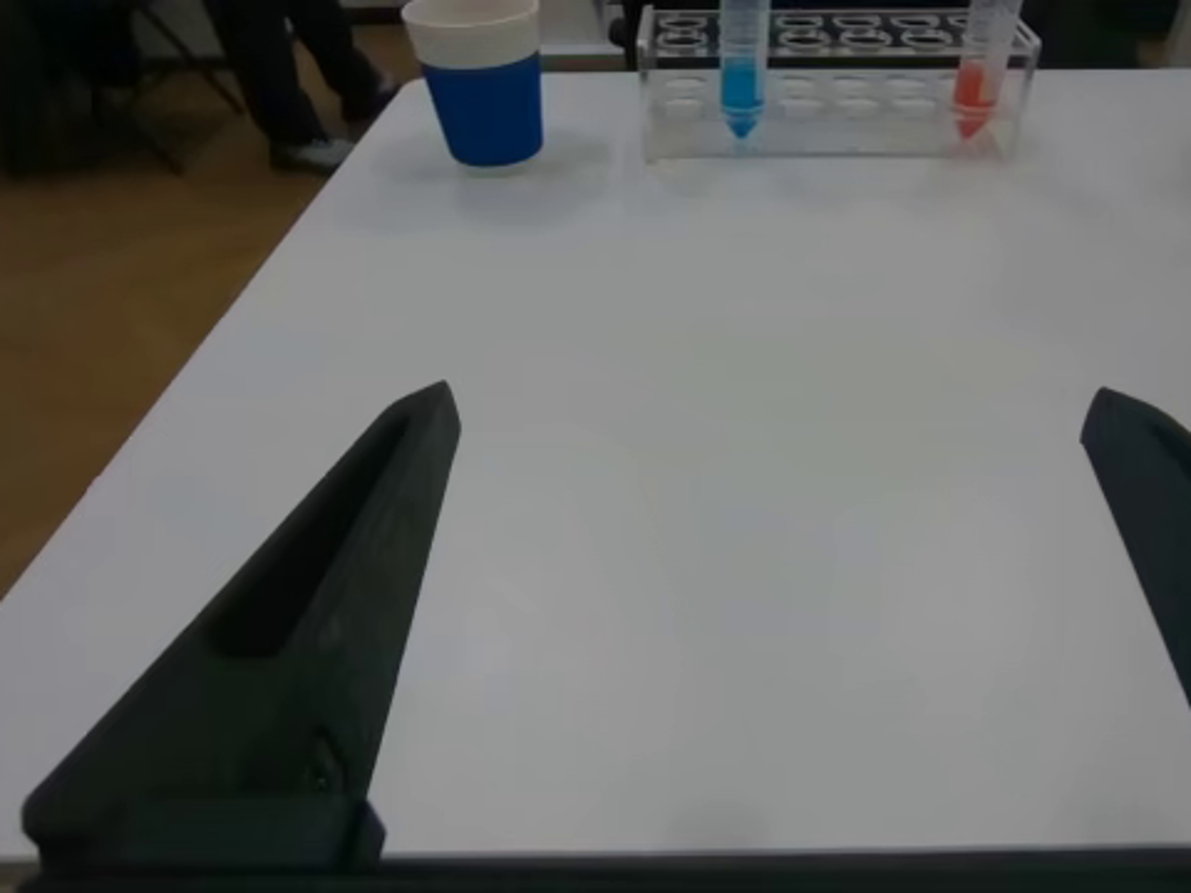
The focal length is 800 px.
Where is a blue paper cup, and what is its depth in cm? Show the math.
Location: (477, 35)
Endpoints: (427, 85), (539, 81)
Size in pixels = √((539 - 427)² + (85 - 81)²) = 112 px
Real size ≈ 6.4 cm
Depth = focal length · real size / size in pixels = 800 · 6.4 / 112 = 45.7 cm
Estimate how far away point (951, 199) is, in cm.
47.4
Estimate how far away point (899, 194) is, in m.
0.477
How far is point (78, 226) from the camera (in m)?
1.932
